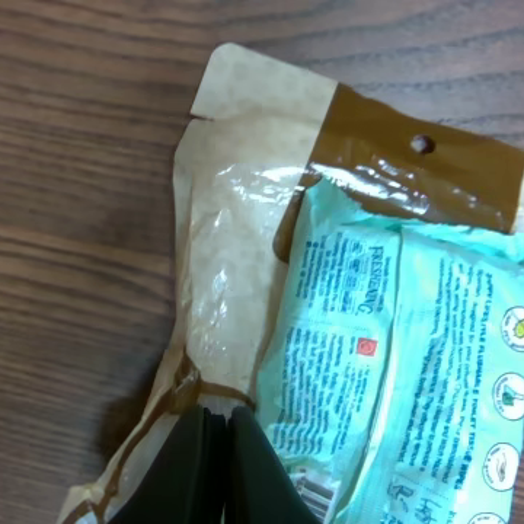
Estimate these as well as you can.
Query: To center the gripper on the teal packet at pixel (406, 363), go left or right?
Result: Right
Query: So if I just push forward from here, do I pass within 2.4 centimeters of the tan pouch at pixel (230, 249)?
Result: Yes
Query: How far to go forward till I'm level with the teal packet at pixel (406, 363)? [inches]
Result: 1.4 inches
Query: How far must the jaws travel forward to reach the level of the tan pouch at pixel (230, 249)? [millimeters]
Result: 65 millimeters
